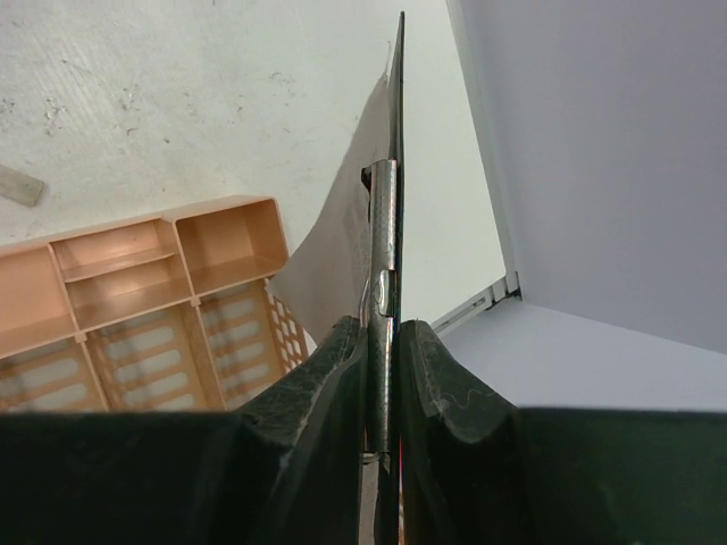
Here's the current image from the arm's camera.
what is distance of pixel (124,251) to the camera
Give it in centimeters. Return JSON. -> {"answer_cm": 41.8}
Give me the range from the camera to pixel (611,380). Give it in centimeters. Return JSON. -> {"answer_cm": 54.1}
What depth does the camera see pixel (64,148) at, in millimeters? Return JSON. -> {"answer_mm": 405}
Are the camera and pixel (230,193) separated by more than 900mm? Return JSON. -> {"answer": false}
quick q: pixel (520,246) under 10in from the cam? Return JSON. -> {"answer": false}
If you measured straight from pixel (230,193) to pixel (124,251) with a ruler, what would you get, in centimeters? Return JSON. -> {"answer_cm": 11.1}
